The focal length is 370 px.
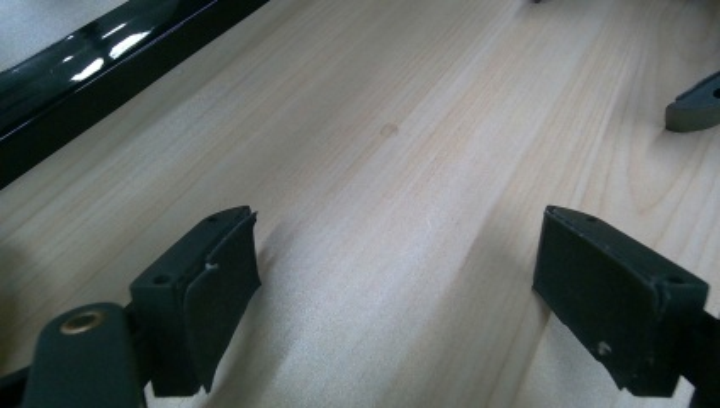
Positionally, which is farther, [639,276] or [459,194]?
[459,194]

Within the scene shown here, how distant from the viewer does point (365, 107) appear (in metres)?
0.133

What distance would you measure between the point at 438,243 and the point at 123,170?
0.340 ft

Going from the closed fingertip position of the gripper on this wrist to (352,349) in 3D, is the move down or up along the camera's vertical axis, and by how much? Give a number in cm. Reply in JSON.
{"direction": "down", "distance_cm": 3.0}

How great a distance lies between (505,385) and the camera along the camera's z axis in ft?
0.294

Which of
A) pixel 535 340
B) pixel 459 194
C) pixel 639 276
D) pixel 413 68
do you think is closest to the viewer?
pixel 639 276

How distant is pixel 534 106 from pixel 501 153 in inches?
1.06

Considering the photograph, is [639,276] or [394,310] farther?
[394,310]

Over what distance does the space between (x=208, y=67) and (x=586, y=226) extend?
0.139 m

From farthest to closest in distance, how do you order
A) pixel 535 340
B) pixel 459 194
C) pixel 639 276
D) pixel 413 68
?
pixel 413 68 → pixel 459 194 → pixel 535 340 → pixel 639 276

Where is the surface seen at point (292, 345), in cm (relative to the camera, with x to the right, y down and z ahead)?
(-1.7, 3.6, 9.5)

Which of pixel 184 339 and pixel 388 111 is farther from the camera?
pixel 388 111

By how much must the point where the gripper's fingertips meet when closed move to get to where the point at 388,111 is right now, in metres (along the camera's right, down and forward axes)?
(0.000, -0.041, 0.019)

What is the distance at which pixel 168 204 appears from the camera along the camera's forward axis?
11.4 centimetres

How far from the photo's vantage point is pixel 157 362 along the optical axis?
63mm

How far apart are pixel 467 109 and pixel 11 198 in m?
0.153

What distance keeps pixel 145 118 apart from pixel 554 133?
0.145 m

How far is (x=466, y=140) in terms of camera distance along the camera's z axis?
126 mm

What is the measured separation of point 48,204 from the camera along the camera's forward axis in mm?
113

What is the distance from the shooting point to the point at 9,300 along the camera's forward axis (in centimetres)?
9.9

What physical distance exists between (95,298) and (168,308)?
5.8cm

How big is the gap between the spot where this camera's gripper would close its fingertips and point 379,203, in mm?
9

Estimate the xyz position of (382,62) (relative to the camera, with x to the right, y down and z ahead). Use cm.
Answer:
(0.9, -5.6, 14.5)

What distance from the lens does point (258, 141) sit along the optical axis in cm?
12.6

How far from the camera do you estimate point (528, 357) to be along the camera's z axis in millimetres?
93

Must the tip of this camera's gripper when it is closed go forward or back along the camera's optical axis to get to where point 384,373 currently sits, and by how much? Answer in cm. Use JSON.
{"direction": "back", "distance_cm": 2.2}

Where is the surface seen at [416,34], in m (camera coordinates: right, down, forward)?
(0.024, -0.071, 0.153)
